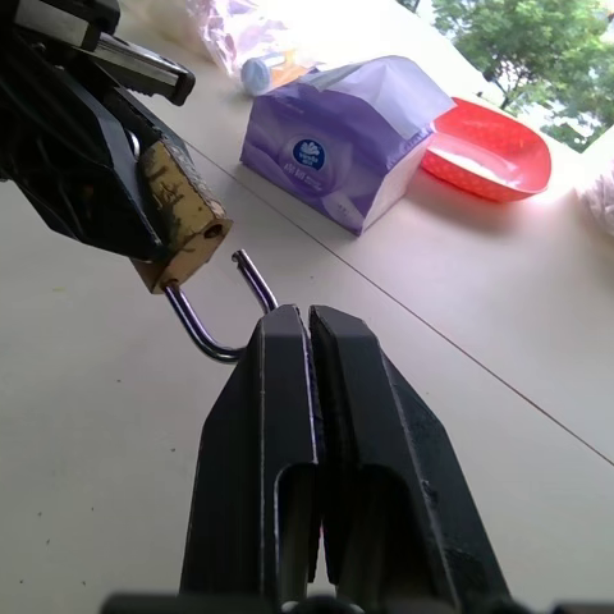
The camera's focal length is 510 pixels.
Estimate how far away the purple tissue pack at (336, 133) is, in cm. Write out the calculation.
Actual size ≈ 12.6 cm
Edges: (298, 196), (384, 57)
Size in the image = √((384 - 298)² + (196 - 57)²) = 163 px
Distance = focal length × actual size / size in the image = 510 × 12.6 / 163 = 39.4 cm
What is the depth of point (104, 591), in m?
0.201
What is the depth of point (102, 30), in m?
0.136
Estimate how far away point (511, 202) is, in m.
0.478
